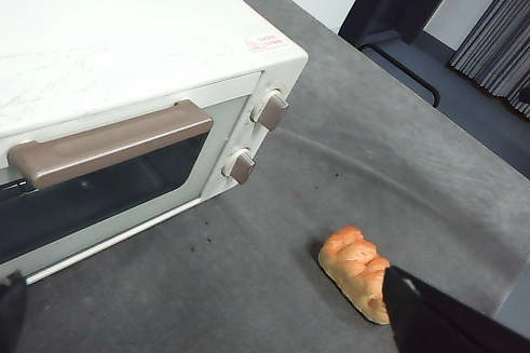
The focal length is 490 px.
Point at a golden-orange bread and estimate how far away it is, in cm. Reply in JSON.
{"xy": [351, 259], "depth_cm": 51.6}
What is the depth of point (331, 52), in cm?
96.7
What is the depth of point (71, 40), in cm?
33.0
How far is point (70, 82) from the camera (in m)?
0.298
